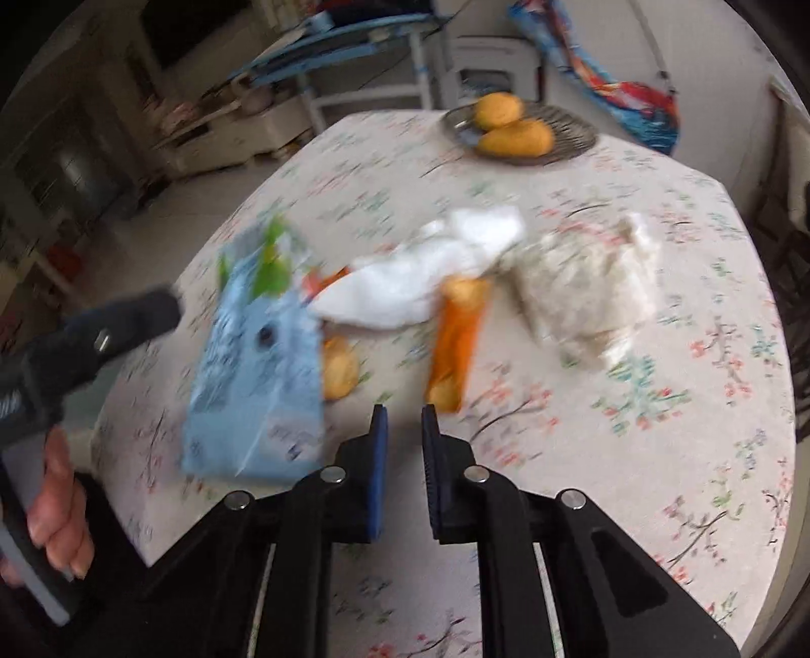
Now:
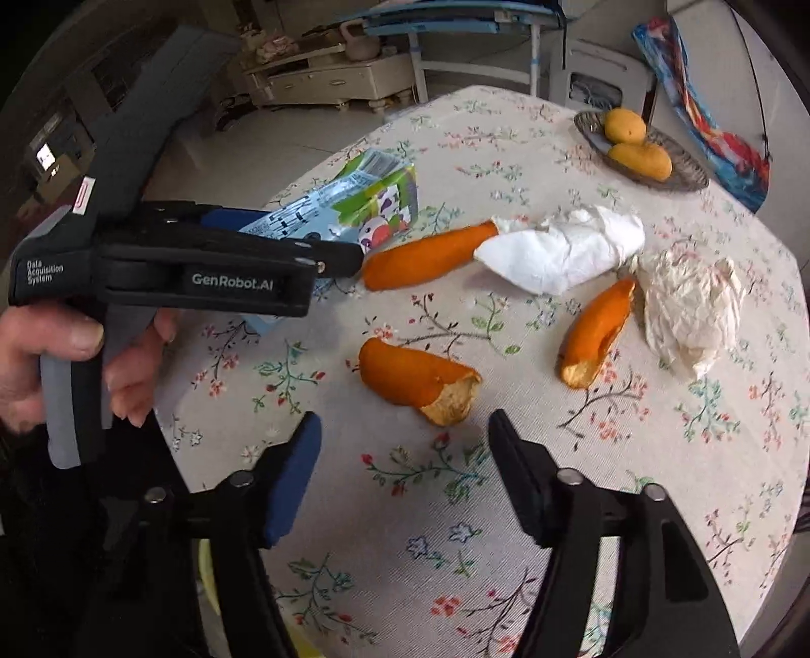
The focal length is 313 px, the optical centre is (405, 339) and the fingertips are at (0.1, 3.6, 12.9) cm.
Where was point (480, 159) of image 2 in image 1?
[344, 198]
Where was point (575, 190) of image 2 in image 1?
[443, 199]
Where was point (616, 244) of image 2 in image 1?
[481, 245]
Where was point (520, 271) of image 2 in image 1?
[367, 310]
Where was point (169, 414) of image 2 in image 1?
[126, 515]
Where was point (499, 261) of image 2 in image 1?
[342, 307]
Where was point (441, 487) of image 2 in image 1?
[339, 549]
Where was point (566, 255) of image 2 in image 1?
[417, 277]
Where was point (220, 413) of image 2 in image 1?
[160, 508]
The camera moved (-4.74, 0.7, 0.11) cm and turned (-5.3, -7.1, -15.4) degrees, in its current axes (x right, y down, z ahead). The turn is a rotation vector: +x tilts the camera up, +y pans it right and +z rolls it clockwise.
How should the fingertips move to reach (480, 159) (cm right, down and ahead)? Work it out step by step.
In image 1: (344, 198)
Lens distortion: too large to triangulate
Depth by eye ≈ 21.7 cm
Right of the camera ≈ 6.1 cm
Down from the camera ≈ -14.6 cm
From the fingertips = (right, down, depth) - fingertips = (6.1, -14.6, 21.7) - (0.1, 3.6, 12.9) = (6.0, -18.2, 8.8) cm
Between the fingers? no
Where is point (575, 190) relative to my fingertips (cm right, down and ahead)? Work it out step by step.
In image 1: (443, 199)
Lens distortion: too large to triangulate
Depth by eye ≈ 18.8 cm
Right of the camera ≈ 12.7 cm
Down from the camera ≈ -11.1 cm
From the fingertips = (right, down, depth) - fingertips = (12.7, -11.1, 18.8) - (0.1, 3.6, 12.9) = (12.6, -14.7, 5.9) cm
Between the fingers? no
